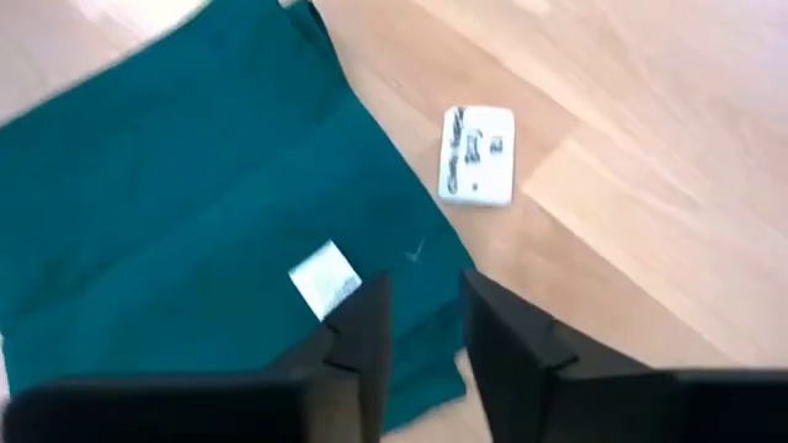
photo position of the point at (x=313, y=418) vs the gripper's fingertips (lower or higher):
lower
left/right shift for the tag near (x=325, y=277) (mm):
43 to the left
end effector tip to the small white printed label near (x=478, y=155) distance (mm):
106
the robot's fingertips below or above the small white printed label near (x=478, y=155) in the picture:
below
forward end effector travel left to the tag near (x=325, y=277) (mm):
75
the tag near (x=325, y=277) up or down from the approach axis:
down
